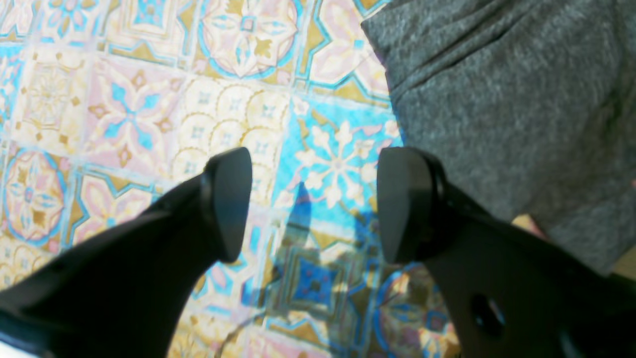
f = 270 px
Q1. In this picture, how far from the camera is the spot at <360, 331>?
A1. 20.2 centimetres.

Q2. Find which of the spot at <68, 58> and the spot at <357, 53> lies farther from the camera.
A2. The spot at <68, 58>.

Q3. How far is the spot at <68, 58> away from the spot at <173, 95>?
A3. 11.7 centimetres.

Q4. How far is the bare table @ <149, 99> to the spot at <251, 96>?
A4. 9.3 centimetres.

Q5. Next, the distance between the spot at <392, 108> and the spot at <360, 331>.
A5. 17.0 centimetres.

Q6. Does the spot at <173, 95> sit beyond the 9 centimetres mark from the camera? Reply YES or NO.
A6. YES.

